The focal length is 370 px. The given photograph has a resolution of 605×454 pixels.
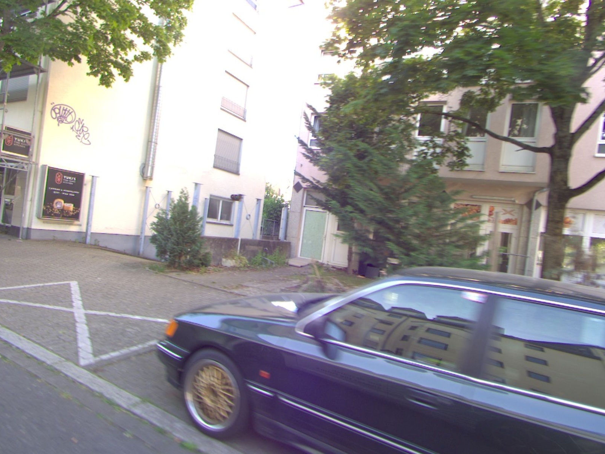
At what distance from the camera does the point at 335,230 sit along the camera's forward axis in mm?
15417

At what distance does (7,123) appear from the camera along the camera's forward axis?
12.6m

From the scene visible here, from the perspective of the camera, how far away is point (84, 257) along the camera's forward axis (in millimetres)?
9639

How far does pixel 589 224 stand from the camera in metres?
12.0

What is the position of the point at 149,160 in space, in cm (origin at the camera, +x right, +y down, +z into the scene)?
(-593, -246, 1442)

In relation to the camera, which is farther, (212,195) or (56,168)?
(212,195)

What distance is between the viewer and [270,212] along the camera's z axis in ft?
76.9

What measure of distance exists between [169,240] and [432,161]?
6.38 m

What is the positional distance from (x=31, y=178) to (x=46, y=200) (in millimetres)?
785

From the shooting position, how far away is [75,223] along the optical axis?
496 inches

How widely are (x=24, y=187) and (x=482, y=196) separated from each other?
15.1 meters

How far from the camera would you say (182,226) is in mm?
9419

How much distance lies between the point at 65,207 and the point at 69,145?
6.40 ft

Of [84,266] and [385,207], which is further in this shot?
[84,266]

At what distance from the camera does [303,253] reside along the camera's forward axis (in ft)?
52.6

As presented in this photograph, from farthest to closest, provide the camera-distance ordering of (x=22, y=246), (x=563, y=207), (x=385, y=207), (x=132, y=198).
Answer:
(x=132, y=198)
(x=22, y=246)
(x=563, y=207)
(x=385, y=207)

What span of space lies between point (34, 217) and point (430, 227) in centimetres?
1185

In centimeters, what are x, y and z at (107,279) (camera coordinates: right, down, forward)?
(-399, 103, 750)

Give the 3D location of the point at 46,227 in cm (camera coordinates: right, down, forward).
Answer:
(-820, 2, 1178)

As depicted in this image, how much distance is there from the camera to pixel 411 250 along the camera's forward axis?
5933 millimetres

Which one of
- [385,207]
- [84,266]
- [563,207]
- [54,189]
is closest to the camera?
[385,207]

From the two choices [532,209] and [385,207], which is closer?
[385,207]

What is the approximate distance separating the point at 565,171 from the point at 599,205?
6.13 m
